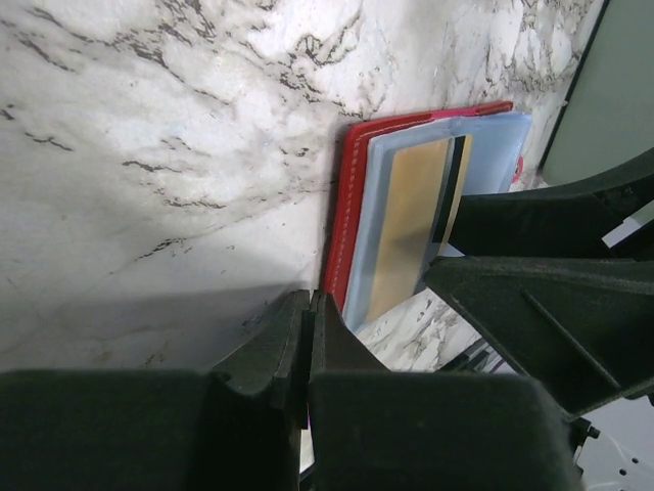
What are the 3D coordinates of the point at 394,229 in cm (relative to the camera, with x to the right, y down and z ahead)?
(2.8, -0.9, 17.3)

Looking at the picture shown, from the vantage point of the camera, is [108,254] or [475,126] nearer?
[108,254]

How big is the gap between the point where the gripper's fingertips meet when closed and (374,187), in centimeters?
4.8

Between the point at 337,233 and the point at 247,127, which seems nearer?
the point at 247,127

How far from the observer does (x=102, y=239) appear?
0.086 metres

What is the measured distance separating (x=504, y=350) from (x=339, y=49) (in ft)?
0.413

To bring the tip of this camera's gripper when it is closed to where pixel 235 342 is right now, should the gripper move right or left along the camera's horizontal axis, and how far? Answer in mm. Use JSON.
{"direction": "left", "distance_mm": 25}

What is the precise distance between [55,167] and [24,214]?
0.41 inches

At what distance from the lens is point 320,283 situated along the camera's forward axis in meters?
0.162

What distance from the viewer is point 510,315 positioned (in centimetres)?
15.2

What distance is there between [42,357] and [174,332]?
32mm

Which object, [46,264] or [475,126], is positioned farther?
[475,126]

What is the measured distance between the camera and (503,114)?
0.723ft

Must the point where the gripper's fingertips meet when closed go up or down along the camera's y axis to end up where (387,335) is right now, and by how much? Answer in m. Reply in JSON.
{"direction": "down", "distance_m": 0.033}

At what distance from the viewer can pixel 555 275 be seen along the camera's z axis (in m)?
0.140

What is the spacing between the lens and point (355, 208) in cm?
14.6

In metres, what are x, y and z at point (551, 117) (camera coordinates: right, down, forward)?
(0.193, -0.116, 0.347)

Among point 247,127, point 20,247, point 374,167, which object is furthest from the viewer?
point 374,167

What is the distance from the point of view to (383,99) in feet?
0.476

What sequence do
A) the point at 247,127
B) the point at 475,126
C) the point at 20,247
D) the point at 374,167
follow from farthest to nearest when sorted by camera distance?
1. the point at 475,126
2. the point at 374,167
3. the point at 247,127
4. the point at 20,247

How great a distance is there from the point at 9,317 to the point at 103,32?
5.7 cm

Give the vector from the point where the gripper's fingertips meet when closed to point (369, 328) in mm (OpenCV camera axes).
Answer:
(28, 24, 71)

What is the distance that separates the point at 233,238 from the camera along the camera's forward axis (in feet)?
0.379

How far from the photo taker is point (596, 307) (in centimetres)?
14.1

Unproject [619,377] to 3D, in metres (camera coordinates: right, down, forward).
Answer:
(0.107, 0.047, 0.147)

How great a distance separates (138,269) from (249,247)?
35 mm
